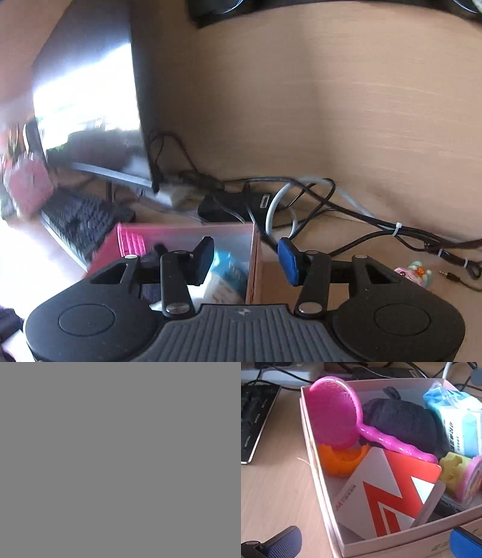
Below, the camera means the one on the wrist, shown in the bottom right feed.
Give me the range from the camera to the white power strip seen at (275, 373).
approximately 37 centimetres
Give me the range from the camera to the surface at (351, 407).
approximately 24 centimetres
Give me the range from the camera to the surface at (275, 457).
approximately 27 centimetres
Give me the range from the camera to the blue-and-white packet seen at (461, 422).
approximately 21 centimetres
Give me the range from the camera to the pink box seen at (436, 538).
approximately 15 centimetres
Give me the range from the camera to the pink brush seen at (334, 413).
approximately 24 centimetres
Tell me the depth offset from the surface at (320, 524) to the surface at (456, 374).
approximately 18 centimetres
